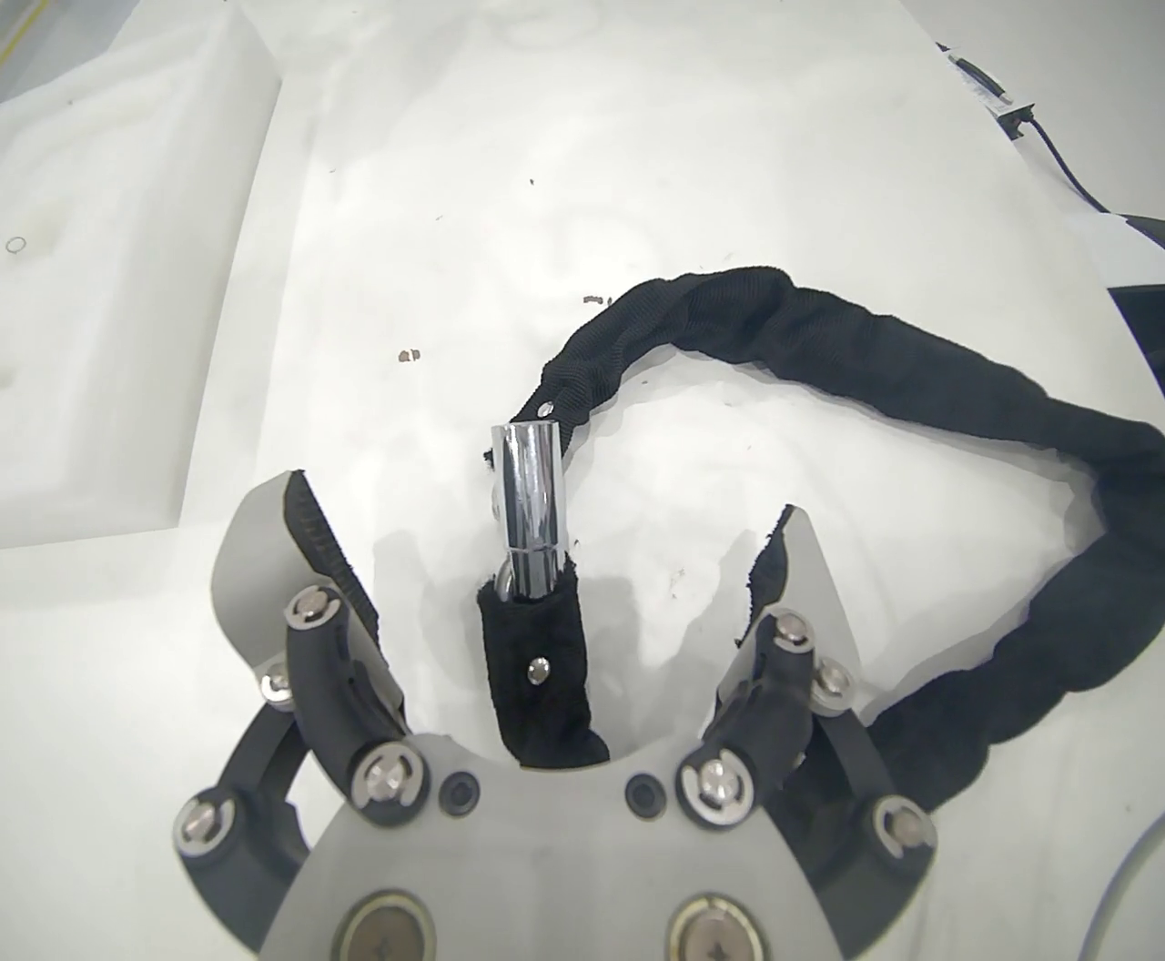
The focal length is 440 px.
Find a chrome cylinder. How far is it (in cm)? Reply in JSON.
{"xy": [528, 451], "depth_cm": 11.6}
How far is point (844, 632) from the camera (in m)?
0.088
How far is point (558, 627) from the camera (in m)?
0.116
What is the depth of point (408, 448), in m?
0.168
